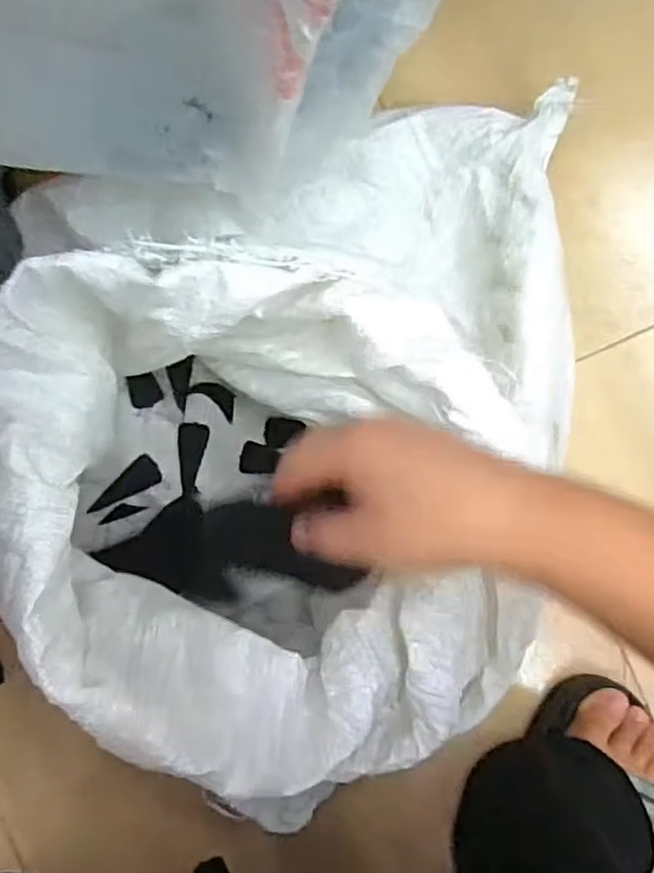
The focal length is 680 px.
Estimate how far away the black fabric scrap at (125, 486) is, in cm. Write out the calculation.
Edge pixels: (87, 510), (161, 472)
Real size ≈ 6.4 cm
Size in pixels = √((161 - 87)² + (510 - 472)²) = 83 px
Depth = focal length · real size / size in pixels = 680 · 6.4 / 83 = 52.4 cm
